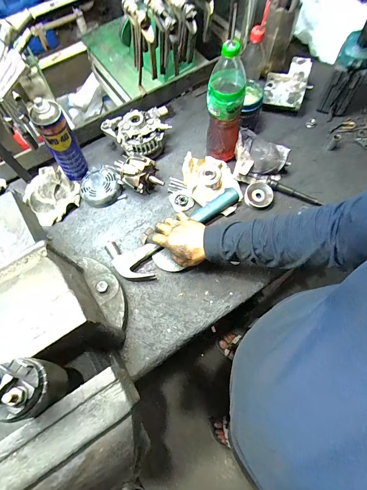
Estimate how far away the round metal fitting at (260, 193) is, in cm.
68.7
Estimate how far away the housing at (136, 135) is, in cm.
68.6
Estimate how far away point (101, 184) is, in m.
0.666
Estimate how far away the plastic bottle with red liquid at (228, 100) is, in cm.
59.8
